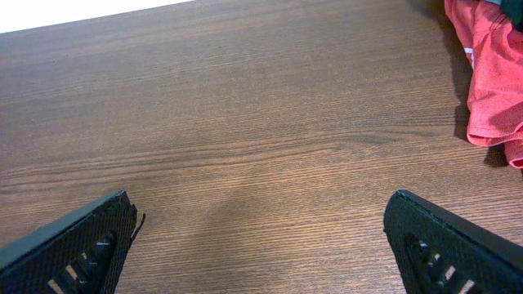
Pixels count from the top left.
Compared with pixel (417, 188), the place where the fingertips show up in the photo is lower.
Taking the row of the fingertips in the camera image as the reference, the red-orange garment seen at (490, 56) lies above it.
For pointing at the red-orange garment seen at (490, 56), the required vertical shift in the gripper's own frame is up.
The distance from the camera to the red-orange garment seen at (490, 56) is 29.8 cm.
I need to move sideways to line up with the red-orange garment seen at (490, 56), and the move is 26.1 cm to the right.
